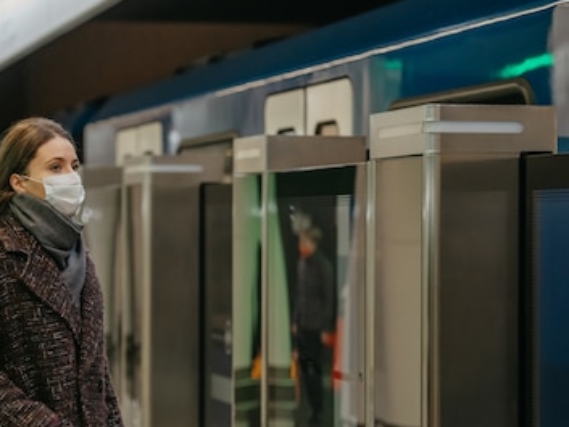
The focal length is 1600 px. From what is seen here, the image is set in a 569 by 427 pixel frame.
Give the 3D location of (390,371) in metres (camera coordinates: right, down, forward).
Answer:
(0.30, 0.44, 4.47)

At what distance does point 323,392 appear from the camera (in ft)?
17.6

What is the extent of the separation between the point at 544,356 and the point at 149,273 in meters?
3.11

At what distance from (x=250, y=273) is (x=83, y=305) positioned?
1.71 metres

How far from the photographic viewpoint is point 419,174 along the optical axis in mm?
4222

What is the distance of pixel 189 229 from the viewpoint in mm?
7001

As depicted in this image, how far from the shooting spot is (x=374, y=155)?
4.42m

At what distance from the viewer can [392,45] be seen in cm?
639

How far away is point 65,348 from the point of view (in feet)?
12.5

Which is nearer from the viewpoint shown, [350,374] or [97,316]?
[97,316]

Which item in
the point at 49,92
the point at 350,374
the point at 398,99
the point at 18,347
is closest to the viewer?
the point at 18,347

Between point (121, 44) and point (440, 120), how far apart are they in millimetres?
10747

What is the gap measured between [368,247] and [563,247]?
2.28ft

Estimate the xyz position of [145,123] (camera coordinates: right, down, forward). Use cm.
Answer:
(-87, -56, 999)

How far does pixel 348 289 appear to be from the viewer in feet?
17.3

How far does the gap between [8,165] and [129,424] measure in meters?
3.47

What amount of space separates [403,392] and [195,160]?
2811mm

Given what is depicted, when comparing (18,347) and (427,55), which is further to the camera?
(427,55)

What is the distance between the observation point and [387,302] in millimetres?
4458

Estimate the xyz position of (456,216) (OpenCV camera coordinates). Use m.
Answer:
(0.44, 0.01, 4.10)

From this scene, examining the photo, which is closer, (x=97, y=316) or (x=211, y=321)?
(x=97, y=316)

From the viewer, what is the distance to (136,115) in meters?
10.3

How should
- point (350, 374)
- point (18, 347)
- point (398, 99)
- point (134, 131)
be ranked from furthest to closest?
point (134, 131) > point (398, 99) > point (350, 374) > point (18, 347)
